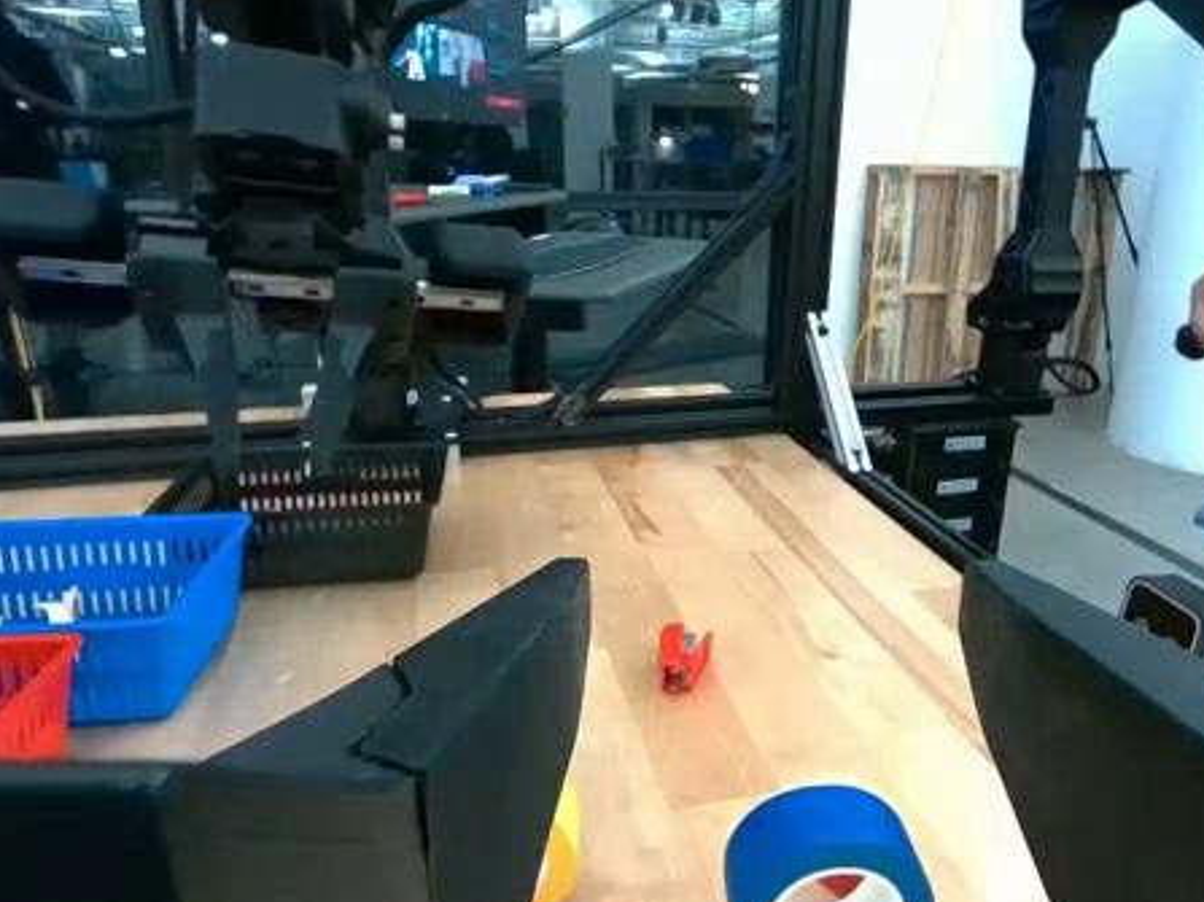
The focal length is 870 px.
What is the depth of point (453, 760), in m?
0.064
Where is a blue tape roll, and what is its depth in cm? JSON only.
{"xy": [825, 830], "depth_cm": 26.4}
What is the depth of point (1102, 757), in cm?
7.5
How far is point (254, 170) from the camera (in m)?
0.304
